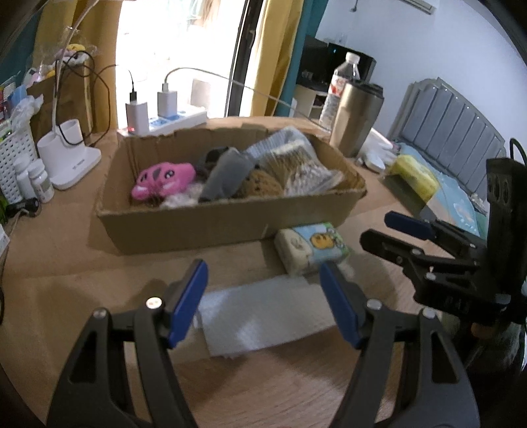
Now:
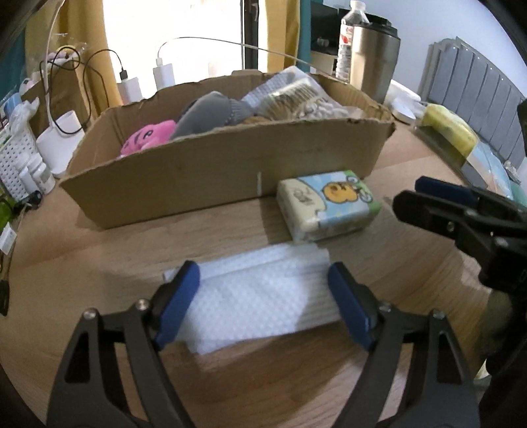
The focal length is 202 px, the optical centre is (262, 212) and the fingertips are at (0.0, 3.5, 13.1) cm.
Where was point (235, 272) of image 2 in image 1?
[244, 296]
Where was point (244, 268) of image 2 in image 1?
[251, 293]
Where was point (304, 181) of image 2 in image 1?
[297, 231]
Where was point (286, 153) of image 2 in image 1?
[289, 214]
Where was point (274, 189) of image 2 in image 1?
[274, 234]
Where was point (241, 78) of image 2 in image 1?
[248, 131]
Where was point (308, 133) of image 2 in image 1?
[305, 202]
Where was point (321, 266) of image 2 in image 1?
[310, 292]
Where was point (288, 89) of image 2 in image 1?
[287, 149]
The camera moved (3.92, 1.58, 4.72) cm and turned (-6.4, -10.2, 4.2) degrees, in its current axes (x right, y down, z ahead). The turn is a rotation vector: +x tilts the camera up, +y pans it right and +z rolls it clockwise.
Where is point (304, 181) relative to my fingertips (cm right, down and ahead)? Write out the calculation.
Match in image 1: (297, 231)
Lens distortion: small
Corrected for the turn = (297, 231) rotated by (6.4, 10.2, -4.2) degrees = (336, 205)
Disparity in x = 336 - 304 = 32 px
Pixels from centre = 336 - 262 = 74 px
Depth = (focal length × move right - pixels from centre × move ahead) / disparity = (202 × 3.92 - 74 × 4.72) / 32 = (791.84 - 349.28) / 32 = 442.56 / 32 = 13.8 cm
Right of the camera = (x - centre x) × depth / focal length = (304 - 262) × 13.8 / 202 = 2.9 cm
Down from the camera = (y - centre y) × depth / focal length = (181 - 212) × 13.8 / 202 = -2.1 cm
Offset = (right, down, depth) - fingertips = (2.9, -2.1, 13.8) - (0.0, 3.5, 13.1) = (2.9, -5.6, 0.7) cm
Would the fingertips close on that exact spot? no
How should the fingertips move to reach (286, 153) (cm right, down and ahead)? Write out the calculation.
Match in image 1: (289, 214)
Lens distortion: small
Corrected for the turn = (289, 214) rotated by (6.4, 10.2, -4.2) degrees = (326, 187)
Disparity in x = 326 - 286 = 40 px
Pixels from centre = 326 - 262 = 64 px
Depth = (focal length × move right - pixels from centre × move ahead) / disparity = (202 × 3.92 - 64 × 4.72) / 40 = (791.84 - 302.08) / 40 = 489.76 / 40 = 12.2 cm
Right of the camera = (x - centre x) × depth / focal length = (286 - 262) × 12.2 / 202 = 1.4 cm
Down from the camera = (y - centre y) × depth / focal length = (153 - 212) × 12.2 / 202 = -3.6 cm
Offset = (right, down, depth) - fingertips = (1.4, -3.6, 12.2) - (0.0, 3.5, 13.1) = (1.4, -7.1, -0.9) cm
Would the fingertips close on that exact spot? no
